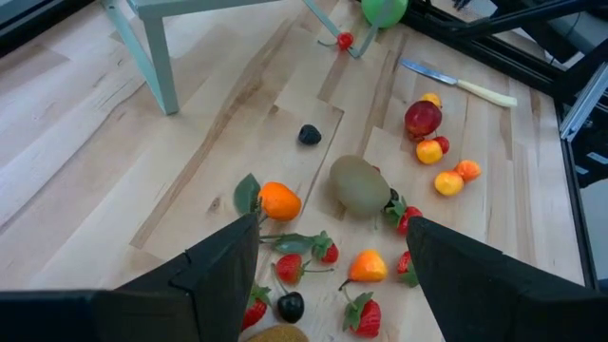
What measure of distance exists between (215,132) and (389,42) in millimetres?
357

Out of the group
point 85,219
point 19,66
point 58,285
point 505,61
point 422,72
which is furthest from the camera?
point 505,61

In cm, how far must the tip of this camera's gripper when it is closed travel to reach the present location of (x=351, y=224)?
23.3

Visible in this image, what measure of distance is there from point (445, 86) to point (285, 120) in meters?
0.297

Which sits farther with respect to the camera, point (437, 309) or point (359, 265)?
point (359, 265)

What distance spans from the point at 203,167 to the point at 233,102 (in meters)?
0.099

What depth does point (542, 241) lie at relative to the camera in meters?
0.397

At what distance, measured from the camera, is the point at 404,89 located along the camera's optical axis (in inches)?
18.75

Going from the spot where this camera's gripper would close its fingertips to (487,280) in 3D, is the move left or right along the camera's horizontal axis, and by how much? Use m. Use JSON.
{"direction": "right", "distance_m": 0.030}

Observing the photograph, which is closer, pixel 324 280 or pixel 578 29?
pixel 324 280

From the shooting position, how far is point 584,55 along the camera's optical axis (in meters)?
0.589

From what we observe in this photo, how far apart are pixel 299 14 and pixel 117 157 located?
359 mm

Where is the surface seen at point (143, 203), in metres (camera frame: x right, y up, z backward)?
(-0.154, -0.028, -0.289)

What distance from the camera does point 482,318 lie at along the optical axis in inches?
2.72

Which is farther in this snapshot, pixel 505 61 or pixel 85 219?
pixel 505 61

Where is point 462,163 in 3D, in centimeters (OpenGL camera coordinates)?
(20.3, 1.3, -39.9)

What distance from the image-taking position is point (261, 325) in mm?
262

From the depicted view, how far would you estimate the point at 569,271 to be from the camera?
38.4cm

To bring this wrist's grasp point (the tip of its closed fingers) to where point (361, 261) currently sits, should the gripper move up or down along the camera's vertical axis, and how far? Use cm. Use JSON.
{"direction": "down", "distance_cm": 6.6}

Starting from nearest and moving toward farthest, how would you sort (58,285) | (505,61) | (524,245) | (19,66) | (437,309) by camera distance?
(437,309) → (58,285) → (19,66) → (524,245) → (505,61)

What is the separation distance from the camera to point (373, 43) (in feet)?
1.695

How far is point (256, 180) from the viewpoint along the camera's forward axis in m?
0.333

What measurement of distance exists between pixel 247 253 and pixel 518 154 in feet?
1.696

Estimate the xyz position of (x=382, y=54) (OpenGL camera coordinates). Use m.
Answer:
(0.125, 0.197, -0.507)

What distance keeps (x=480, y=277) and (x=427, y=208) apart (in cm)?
32.5

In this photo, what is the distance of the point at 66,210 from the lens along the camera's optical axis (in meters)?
0.269

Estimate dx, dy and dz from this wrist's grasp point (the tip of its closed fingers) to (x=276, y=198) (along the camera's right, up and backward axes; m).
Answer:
(-0.038, -0.003, -0.177)
